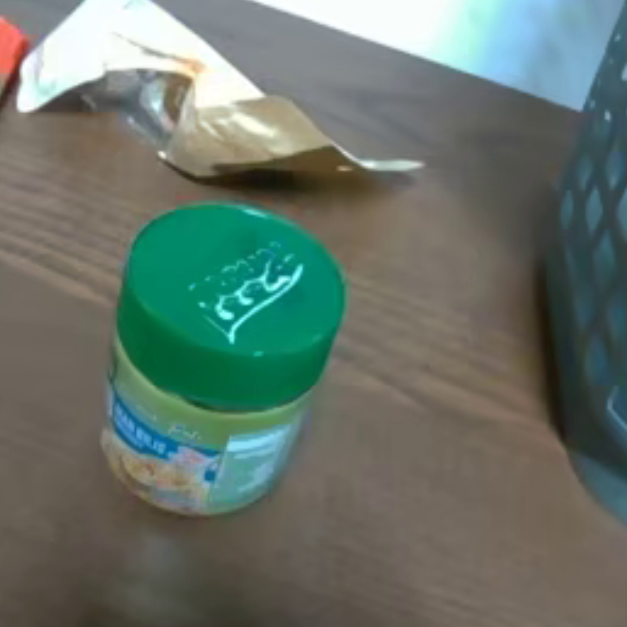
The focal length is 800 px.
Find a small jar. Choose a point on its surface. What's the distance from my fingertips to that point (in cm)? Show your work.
Where the fingertips would meet: pixel (309, 560), depth ≈ 9.5 cm
Small jar: pixel (228, 367), depth ≈ 21.1 cm
Forward = object depth - fingertip depth = 21.1 - 9.5 = 11.6 cm
Right of the fingertips ≈ -2.3 cm
Down from the fingertips ≈ -1.0 cm
Distance = √(forward² + right² + down²) = √(11.6² + (-2.3)² + (-1.0)²) = 11.9 cm
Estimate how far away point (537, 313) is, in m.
0.403
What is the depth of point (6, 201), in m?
0.358
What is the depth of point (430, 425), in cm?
32.5
